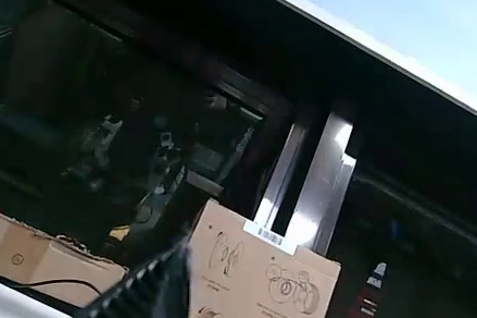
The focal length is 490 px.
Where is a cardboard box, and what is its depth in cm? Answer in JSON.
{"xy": [262, 291], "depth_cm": 58.3}
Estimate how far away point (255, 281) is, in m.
0.585
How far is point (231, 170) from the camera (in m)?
0.801
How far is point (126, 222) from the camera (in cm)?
73.5
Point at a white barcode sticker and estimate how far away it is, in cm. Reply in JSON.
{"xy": [268, 236], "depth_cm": 61.2}
